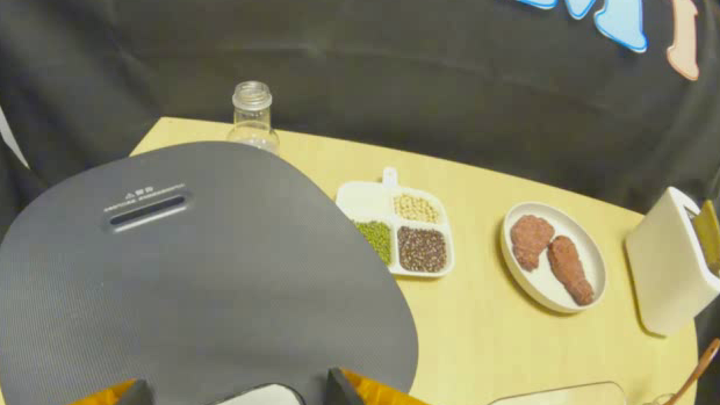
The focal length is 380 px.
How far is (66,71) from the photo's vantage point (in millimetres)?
525

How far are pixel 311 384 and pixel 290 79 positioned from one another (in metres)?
0.585

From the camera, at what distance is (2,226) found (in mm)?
534

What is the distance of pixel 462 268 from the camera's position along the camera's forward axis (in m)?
0.513

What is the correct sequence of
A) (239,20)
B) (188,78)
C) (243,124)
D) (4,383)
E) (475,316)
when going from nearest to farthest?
(4,383), (243,124), (475,316), (239,20), (188,78)

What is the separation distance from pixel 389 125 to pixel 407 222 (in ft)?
0.802

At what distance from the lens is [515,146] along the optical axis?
0.717 metres

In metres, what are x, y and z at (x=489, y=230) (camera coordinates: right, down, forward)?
(0.217, 0.046, 0.589)

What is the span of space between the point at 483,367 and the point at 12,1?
103.3 cm

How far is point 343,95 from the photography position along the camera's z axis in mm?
644

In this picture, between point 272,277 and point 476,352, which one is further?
point 476,352

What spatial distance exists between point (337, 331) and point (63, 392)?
14.3 cm

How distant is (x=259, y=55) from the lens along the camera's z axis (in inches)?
22.94

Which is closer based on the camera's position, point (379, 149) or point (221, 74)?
point (221, 74)

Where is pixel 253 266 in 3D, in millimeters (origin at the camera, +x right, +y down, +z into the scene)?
(-56, 39, 189)

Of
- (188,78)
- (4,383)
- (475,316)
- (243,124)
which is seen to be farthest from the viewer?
(188,78)

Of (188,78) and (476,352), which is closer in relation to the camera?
(476,352)

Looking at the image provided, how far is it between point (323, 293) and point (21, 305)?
170 mm

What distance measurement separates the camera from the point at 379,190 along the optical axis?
58.2cm

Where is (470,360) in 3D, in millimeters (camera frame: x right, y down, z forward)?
(150, 206, 405)

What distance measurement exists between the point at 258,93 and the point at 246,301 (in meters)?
0.272

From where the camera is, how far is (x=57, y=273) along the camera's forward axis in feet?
0.496

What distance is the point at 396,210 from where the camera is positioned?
1.825ft
